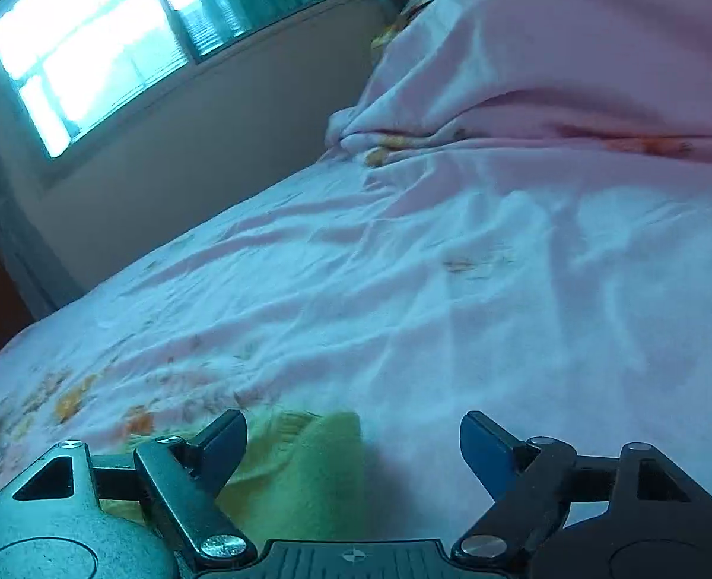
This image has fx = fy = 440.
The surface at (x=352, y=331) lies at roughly twenty-eight centimetres from the camera.
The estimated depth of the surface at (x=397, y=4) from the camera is one hundred twenty-five centimetres.
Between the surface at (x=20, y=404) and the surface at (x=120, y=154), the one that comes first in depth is the surface at (x=20, y=404).
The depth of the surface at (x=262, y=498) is sixteen centimetres.
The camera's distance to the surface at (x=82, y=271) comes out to one hundred sixty-five centimetres.
